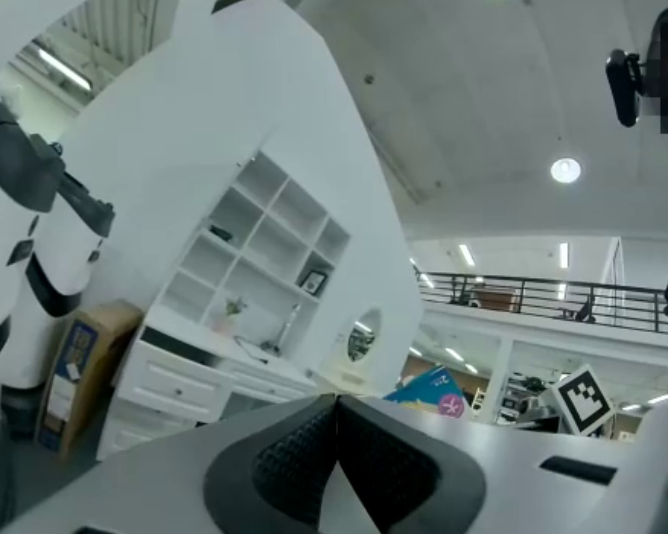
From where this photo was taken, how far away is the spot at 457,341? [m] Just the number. 4.92
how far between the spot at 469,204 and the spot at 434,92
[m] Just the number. 2.66
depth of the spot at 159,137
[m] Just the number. 1.20
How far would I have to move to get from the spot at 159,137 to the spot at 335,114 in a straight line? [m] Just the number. 1.58
